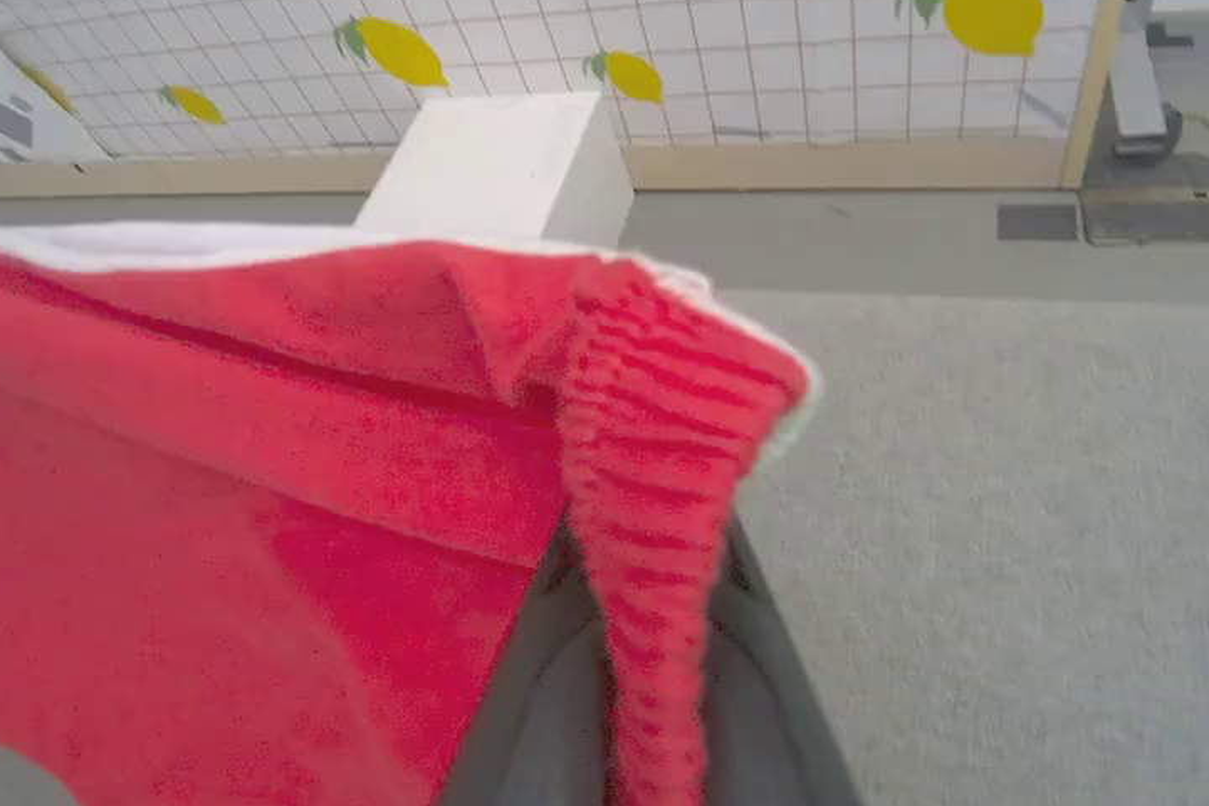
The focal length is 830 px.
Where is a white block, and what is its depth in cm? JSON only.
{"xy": [509, 163], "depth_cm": 76.5}
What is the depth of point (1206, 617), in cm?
23.9
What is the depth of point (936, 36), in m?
0.642
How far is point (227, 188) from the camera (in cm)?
106.8
